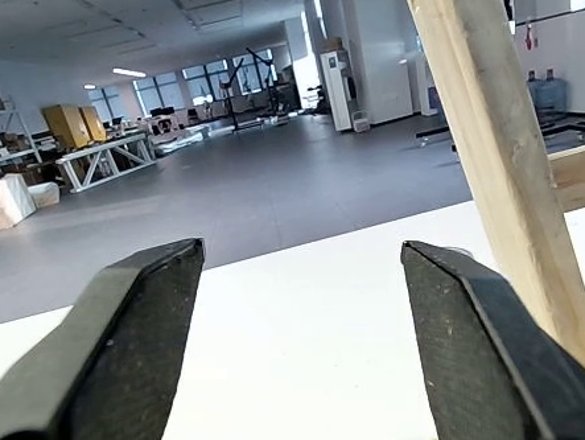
The spot at pixel <501, 210> closer than the spot at pixel <137, 386>? Write 1 for yes and 0 for no. 0
Looking at this photo, what's the depth of the spot at pixel <458, 213>? Use a full sentence. From the viewpoint of this photo, the spot at pixel <458, 213> is 47.7 cm away.
Give the depth of the spot at pixel <101, 371> relative to the camera. Use a full sentence. Measured from the camera, the spot at pixel <101, 371> is 5.9 cm away.
What's the camera's distance to the spot at pixel <370, 353>? Use a full sentence. From the lens, the spot at pixel <370, 353> is about 28.9 cm away.
Can you tell how far the spot at pixel <433, 324> is from the camera? Use a full sentence. In this image, the depth of the spot at pixel <433, 324> is roughly 8.1 cm.
Give me the range from the camera to the spot at pixel <564, 274>. Use a full sentence. Relative to the camera, the spot at pixel <564, 274> sits at a depth of 15.2 cm.
What's the distance between the spot at pixel <458, 213> and the spot at pixel <370, 353>? Use a full sentence. Taking depth into account, the spot at pixel <458, 213> and the spot at pixel <370, 353> are 26.1 cm apart.
How far would I have to move to get from the spot at pixel <137, 386> to the spot at pixel <564, 274> in a straight line? Use a full sentence. distance from the spot at pixel <137, 386> to the spot at pixel <564, 274> is roughly 15.7 cm
